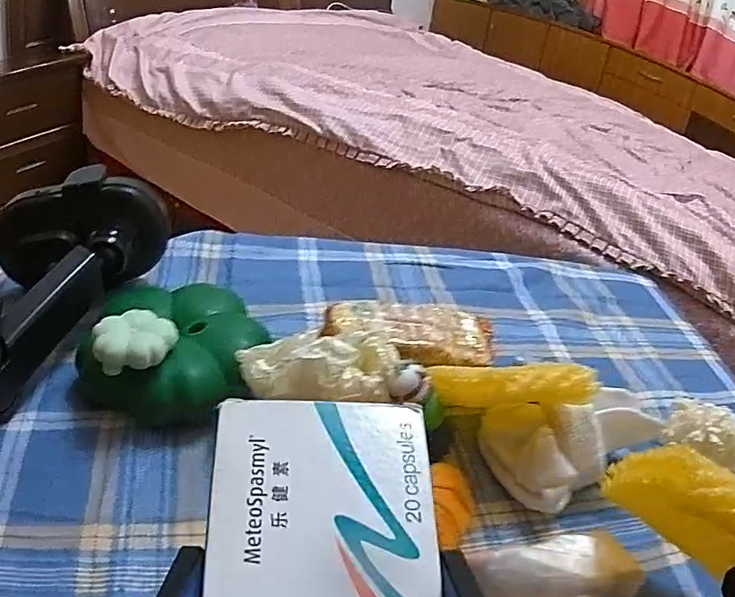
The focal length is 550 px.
> So how far away from us is point (10, 432) in this picture? I need it in inches. Leave out the unit.
8.4
> Which of these two is further from the camera: point (14, 262), point (562, 44)?
point (562, 44)
> Length of the straight line joining point (341, 110) and point (672, 222)? I need it in inches. Leave out the unit.
25.6
> How far into the scene is point (341, 110), counting from the camera? I need it in inches. Leave out the unit.
42.2
> Which of these is closer to the viewer: point (358, 167) or point (672, 222)?
point (672, 222)
> What's the z-distance of point (375, 247) from the camera? I need it in inches. Leave out the unit.
16.1
> What is the Euclidean distance between point (358, 167) and point (14, 262)? I need it in inches. Leave out the unit.
30.1
